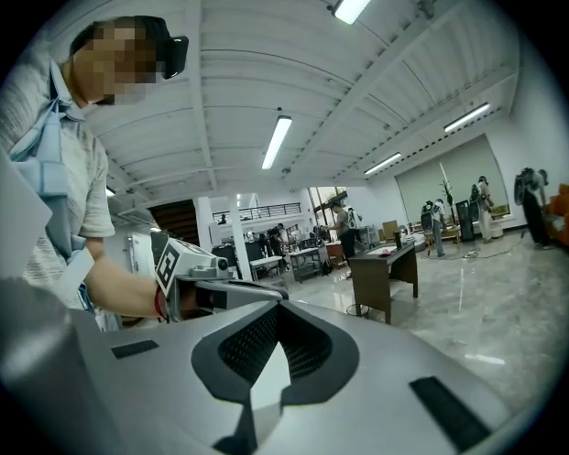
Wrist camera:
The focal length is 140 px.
Operator: Along the viewing direction, how far away is point [200, 177]? A rough figure will do. Reply in plain English.
Robot: As far as I can tell, point [200, 177] is 2.8 m from the camera.
Operator: Tell me how far into the scene point [179, 232] sits, measured from the camera. A rough figure will do. Reply in plain English.
Robot: As far as I can tell, point [179, 232] is 3.6 m from the camera.
Operator: please estimate depth for point [379, 147]
A rough figure will do. Reply in plain English.
Robot: The photo places point [379, 147] at a depth of 2.9 m.
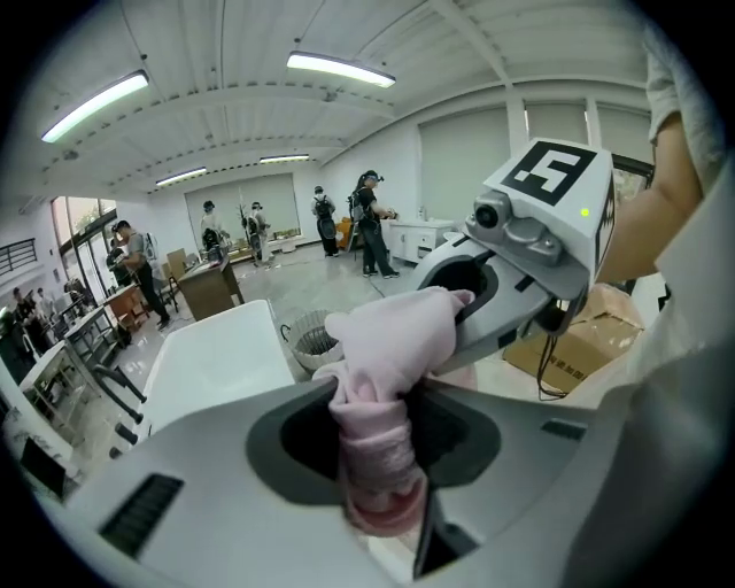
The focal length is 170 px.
Operator: Along the viewing direction, how far away is point [246, 326]? A rough figure will do. Reply in plain English.
Robot: As far as I can tell, point [246, 326] is 1.1 m from the camera.
Operator: Tell me how far into the scene point [436, 182] sits, measured from the camera. A rough figure will do. Reply in plain English.
Robot: As far as I can tell, point [436, 182] is 2.6 m from the camera.
Operator: please estimate depth for point [428, 229]
A rough figure will do. Reply in plain English.
Robot: The photo places point [428, 229] at a depth of 2.5 m.
